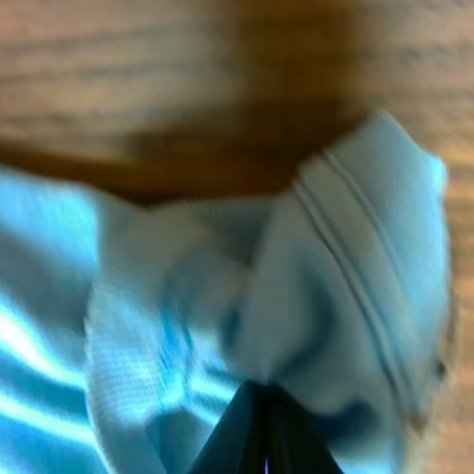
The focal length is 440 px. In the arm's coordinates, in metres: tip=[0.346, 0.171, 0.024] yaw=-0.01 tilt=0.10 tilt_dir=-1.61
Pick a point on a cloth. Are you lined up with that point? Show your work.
Cloth: pixel (60, 318)
Going straight down, the gripper lands at: (264, 317)
Offset right in the image ≈ -0.046 m
Offset up in the image ≈ 0.014 m
Image right, in the arm's axes = (cos(yaw), sin(yaw)) = (cos(-0.01), sin(-0.01)) = (1.000, -0.010)
Image up, in the arm's axes = (-sin(yaw), cos(yaw)) = (0.010, 1.000)
Move = offset right * image right + offset up * image up = -0.046 * (1.000, -0.010) + 0.014 * (0.010, 1.000) = (-0.046, 0.014) m
Goal = tip + move = (0.346, 0.171) + (-0.046, 0.014) = (0.300, 0.185) m
Distance to move = sqrt((-0.046)^2 + 0.014^2) = 0.048 m
Lined up (within 0.02 m)? 0.048 >= 0.02, so no
